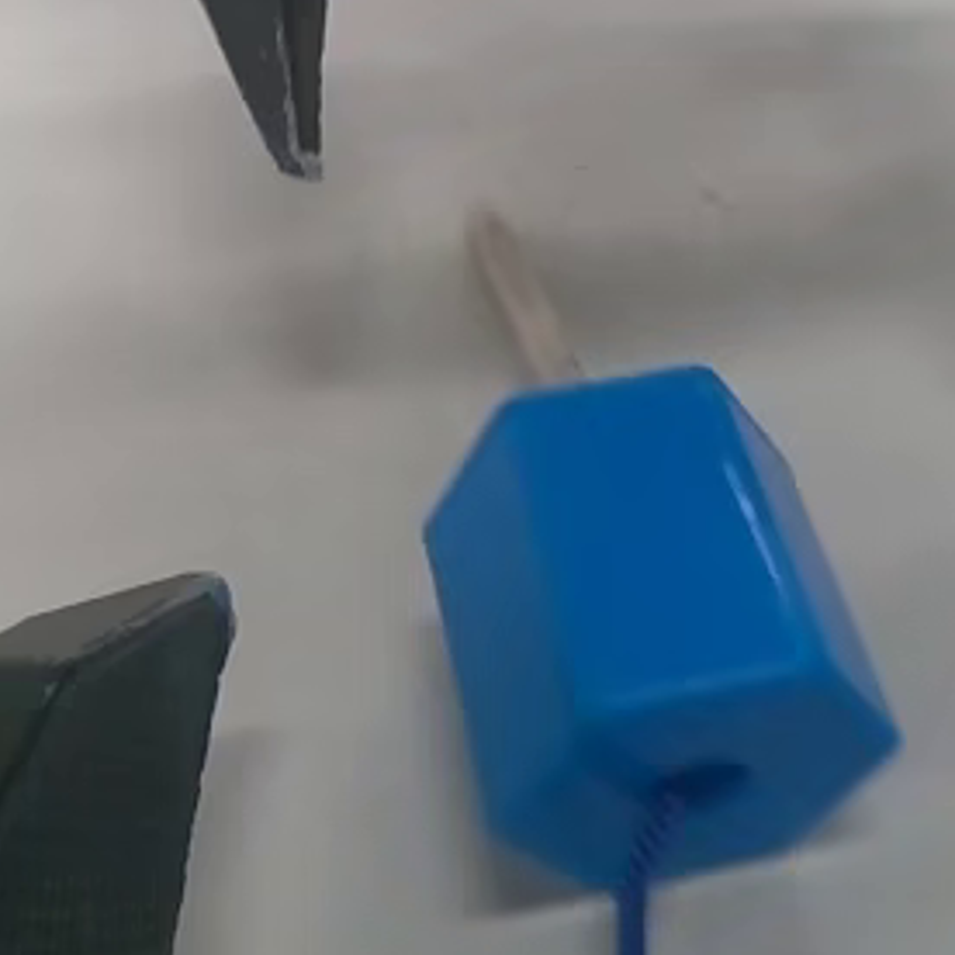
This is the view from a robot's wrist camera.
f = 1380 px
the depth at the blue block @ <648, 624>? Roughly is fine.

9 centimeters

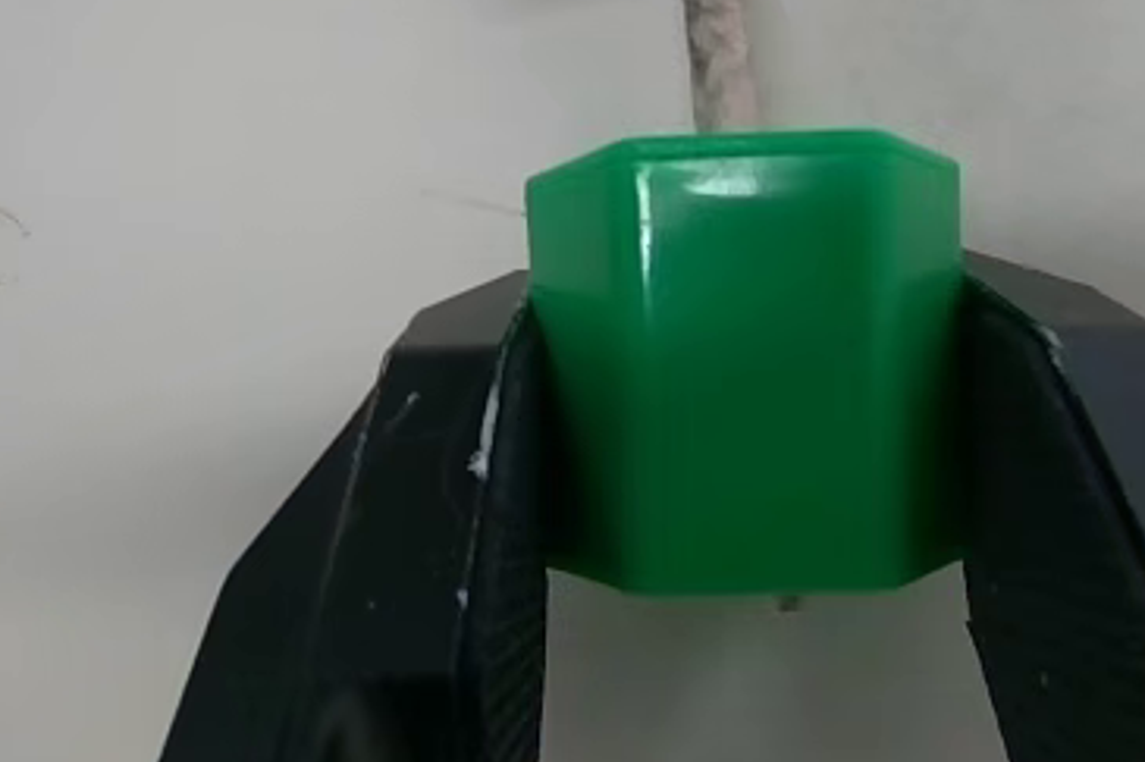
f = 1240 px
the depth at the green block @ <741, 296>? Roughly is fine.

8 centimeters

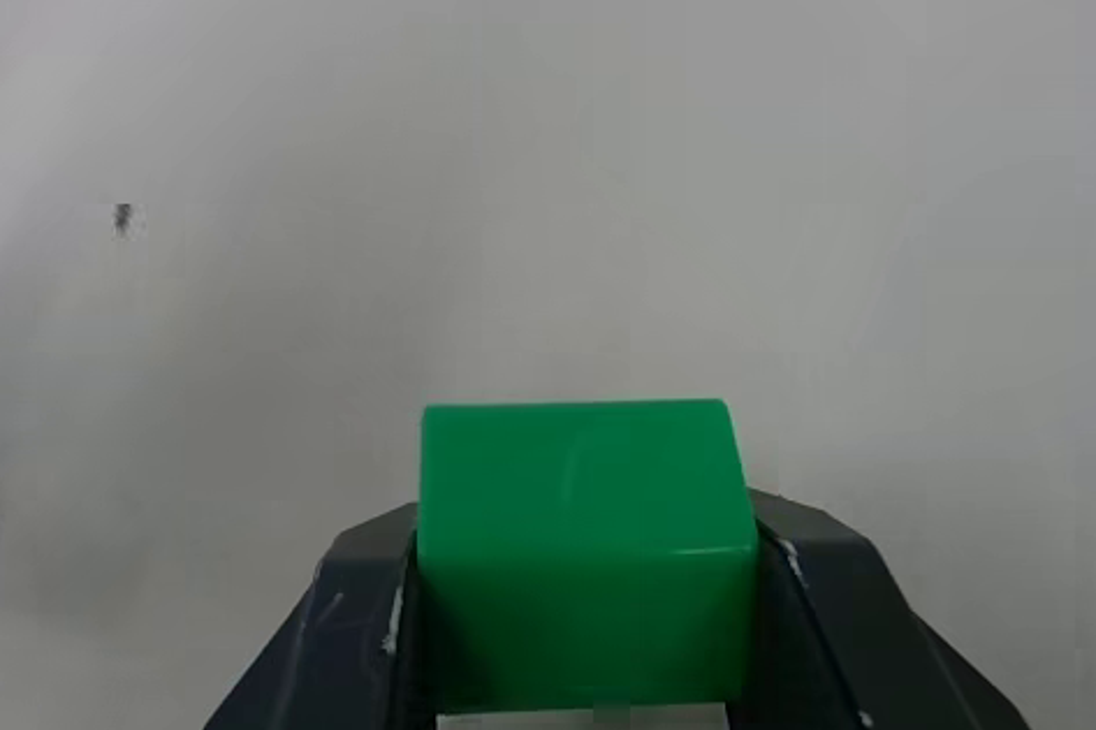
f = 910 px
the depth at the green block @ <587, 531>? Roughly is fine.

8 centimeters

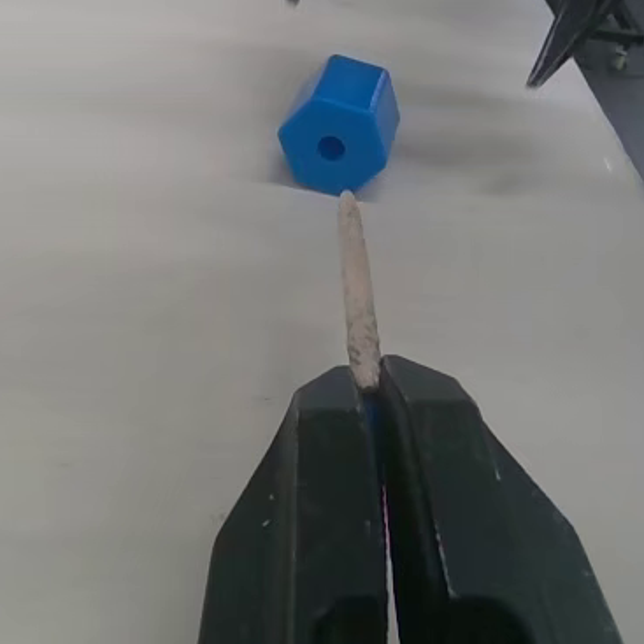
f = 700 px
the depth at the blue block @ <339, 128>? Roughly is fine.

19 centimeters

